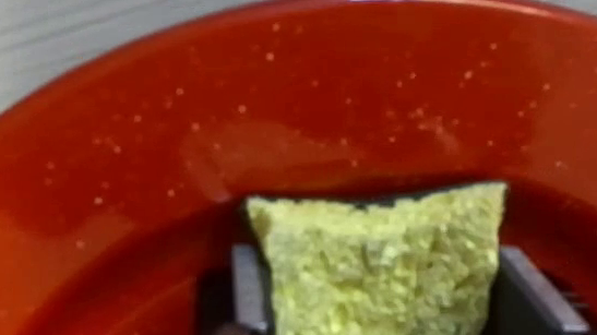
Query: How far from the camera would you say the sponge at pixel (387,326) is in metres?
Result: ~0.154 metres.
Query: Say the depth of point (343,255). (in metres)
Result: ~0.151 metres.
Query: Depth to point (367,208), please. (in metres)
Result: ~0.155 metres.
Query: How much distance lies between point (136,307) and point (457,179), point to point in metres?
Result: ~0.070 metres.
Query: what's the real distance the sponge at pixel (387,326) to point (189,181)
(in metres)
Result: ~0.047 metres.
